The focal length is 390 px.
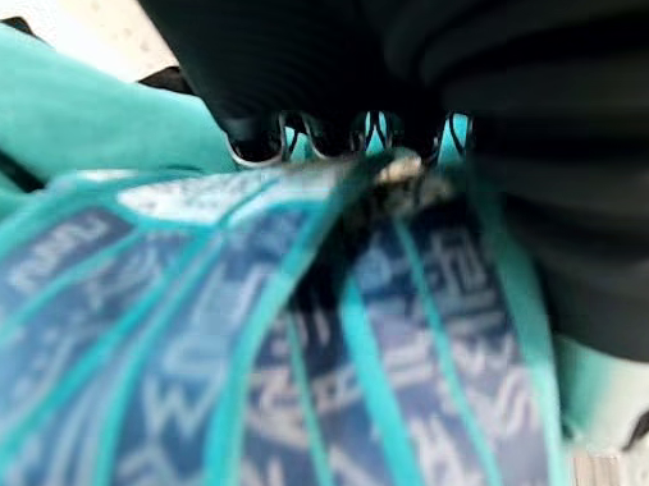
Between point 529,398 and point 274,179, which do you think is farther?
point 274,179

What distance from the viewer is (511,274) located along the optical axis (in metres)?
0.066

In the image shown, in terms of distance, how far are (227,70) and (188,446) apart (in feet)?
0.216

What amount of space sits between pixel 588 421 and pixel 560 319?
0.077 ft

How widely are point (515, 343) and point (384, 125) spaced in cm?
8.2

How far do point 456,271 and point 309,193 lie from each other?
3.2cm

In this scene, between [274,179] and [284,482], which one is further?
[274,179]

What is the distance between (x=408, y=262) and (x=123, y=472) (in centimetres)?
5.2

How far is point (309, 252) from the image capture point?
67mm

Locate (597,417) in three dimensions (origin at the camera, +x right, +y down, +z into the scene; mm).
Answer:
(53, 34, 70)

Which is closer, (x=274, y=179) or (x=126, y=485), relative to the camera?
(x=126, y=485)

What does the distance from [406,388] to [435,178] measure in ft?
0.137

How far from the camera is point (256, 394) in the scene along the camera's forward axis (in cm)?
5.7

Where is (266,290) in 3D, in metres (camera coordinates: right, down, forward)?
(-0.009, 0.008, 0.064)

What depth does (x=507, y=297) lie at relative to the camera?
0.211 feet

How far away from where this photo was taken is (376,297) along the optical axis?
66 mm

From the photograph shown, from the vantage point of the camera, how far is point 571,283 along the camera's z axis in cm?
6.1

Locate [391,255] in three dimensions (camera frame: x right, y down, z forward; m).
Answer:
(0.012, 0.002, 0.069)

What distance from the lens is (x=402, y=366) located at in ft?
0.196

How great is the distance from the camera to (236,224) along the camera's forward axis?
74mm

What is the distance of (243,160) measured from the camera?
0.117 m
